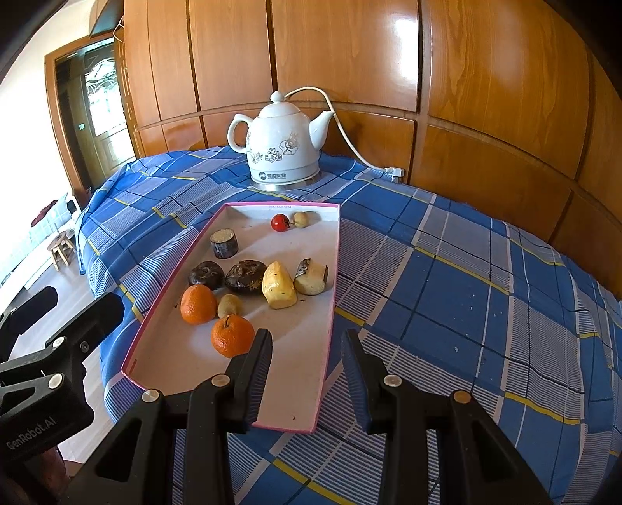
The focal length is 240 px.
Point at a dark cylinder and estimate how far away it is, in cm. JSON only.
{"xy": [224, 244], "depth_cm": 29.2}
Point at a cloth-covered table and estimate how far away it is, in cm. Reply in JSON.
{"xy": [447, 311], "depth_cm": 24.0}
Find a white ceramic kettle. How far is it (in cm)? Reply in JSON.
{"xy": [282, 148], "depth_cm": 38.9}
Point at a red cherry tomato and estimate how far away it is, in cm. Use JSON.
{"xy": [280, 222], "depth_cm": 32.8}
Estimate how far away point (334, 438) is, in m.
0.154
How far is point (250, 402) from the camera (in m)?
0.069
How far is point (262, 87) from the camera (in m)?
0.511
